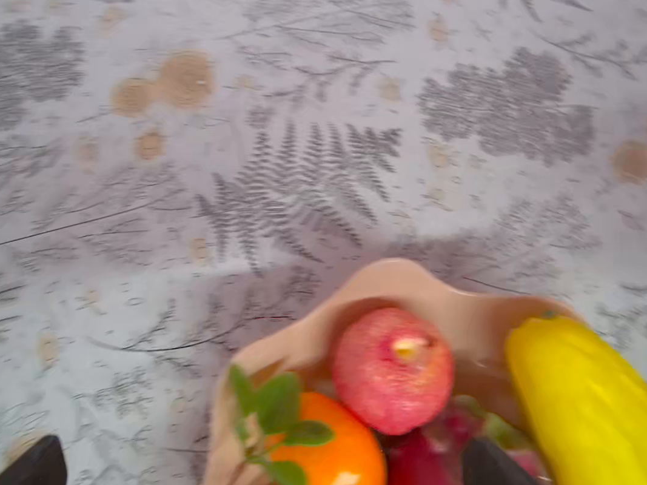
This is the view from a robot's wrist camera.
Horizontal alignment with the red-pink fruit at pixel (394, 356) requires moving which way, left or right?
right
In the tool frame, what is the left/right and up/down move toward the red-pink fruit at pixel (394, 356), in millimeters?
right 62 mm, down 55 mm
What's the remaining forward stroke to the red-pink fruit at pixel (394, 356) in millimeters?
87 mm
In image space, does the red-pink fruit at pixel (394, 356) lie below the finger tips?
no
